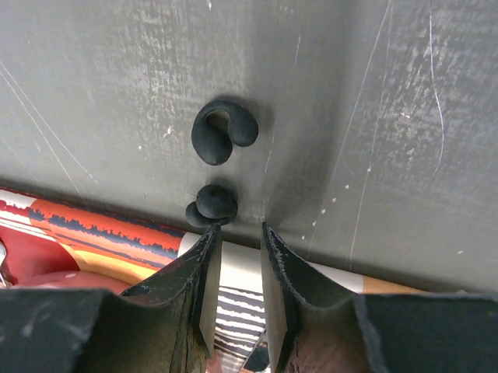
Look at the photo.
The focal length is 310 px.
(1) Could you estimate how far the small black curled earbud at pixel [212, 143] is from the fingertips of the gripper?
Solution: 0.050 m
